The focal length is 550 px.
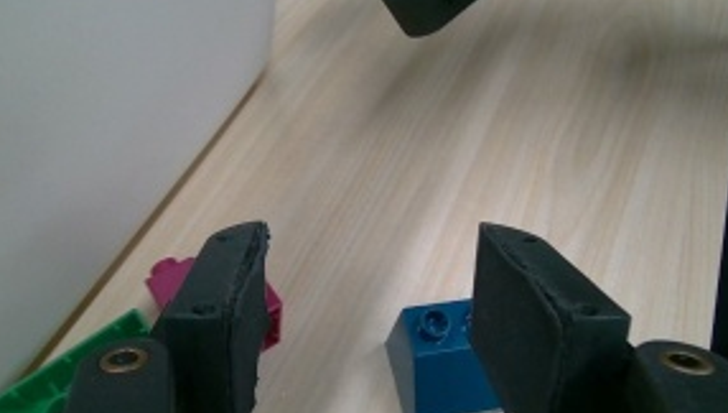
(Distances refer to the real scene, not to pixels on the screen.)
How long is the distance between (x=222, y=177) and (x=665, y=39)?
252 mm

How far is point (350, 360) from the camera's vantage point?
0.188 metres

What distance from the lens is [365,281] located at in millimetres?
206

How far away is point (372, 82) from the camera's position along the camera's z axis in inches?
10.51

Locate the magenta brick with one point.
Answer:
(169, 279)

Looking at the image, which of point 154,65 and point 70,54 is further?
point 154,65

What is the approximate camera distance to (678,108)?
0.286 metres

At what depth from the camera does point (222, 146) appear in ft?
0.763

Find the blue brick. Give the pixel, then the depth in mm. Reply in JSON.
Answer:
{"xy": [436, 363], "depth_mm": 165}

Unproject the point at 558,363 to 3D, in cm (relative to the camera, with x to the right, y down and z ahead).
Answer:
(2.6, 2.1, 7.5)

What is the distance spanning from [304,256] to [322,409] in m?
0.058

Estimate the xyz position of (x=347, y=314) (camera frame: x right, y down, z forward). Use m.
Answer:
(-0.006, 0.039, 0.197)

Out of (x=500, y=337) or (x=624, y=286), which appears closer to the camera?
(x=500, y=337)

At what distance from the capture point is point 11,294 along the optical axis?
0.138m

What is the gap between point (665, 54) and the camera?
309mm

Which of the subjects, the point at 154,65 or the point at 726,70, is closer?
the point at 154,65

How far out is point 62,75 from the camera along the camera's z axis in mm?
122

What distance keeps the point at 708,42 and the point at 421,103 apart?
6.95 inches

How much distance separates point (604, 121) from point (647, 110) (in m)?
0.026
